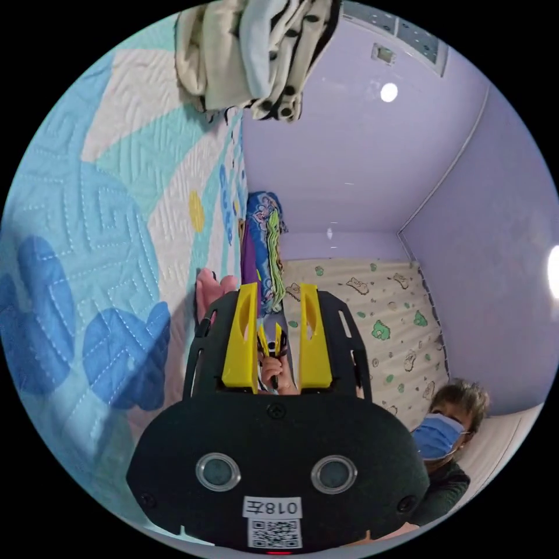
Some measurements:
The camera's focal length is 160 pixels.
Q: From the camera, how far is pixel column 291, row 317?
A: I'd estimate 68.3 inches.
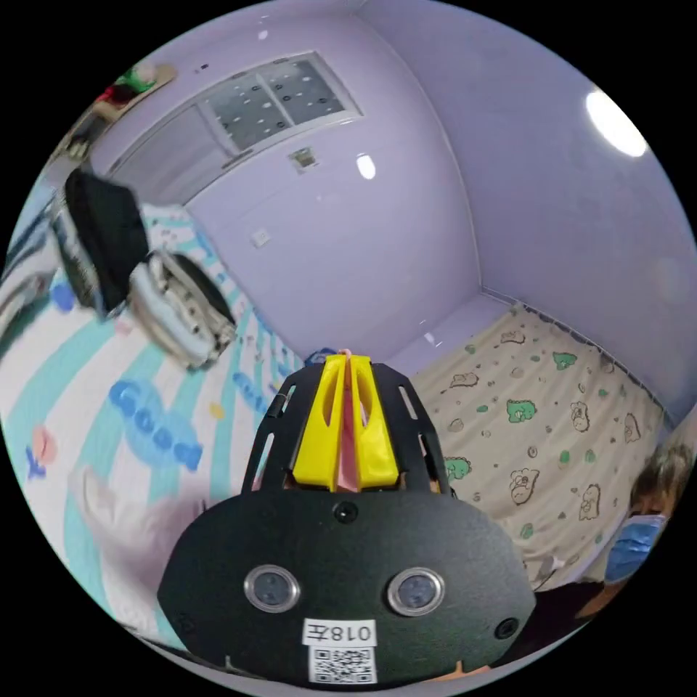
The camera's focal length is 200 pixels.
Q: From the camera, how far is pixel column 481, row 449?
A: I'd estimate 55.9 inches.
